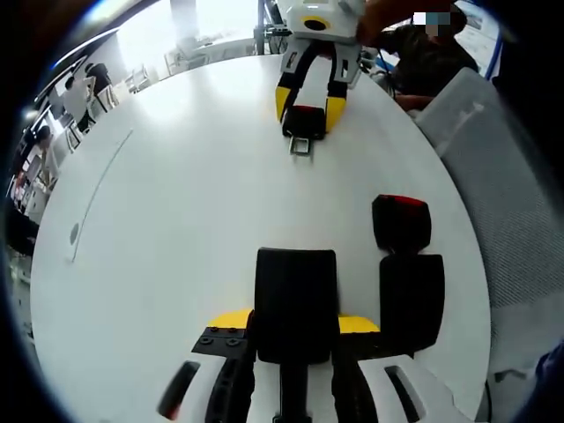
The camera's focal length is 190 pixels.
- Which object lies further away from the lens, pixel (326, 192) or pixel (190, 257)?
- pixel (326, 192)
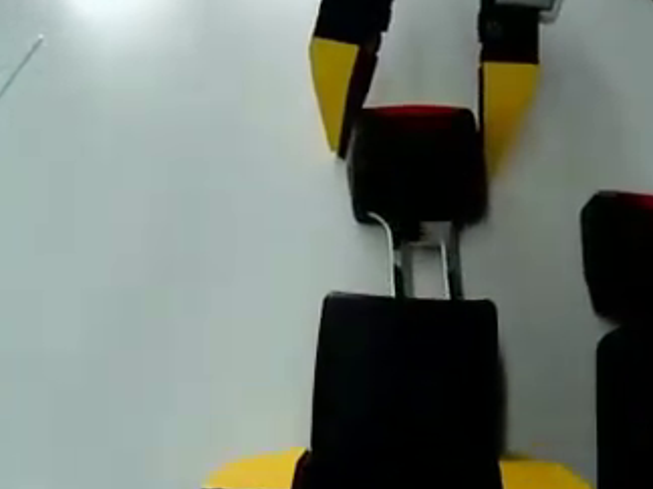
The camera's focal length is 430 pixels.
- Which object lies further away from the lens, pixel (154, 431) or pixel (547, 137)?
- pixel (547, 137)
